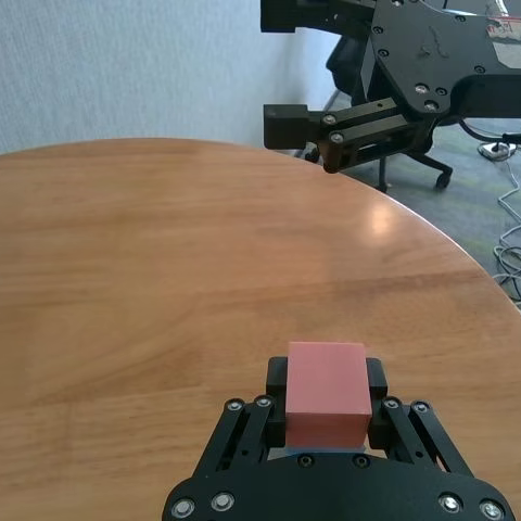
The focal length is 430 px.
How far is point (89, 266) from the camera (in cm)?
32.0
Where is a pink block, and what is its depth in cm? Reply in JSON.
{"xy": [328, 395], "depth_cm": 14.2}
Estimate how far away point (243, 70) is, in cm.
109.3
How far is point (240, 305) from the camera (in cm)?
30.6
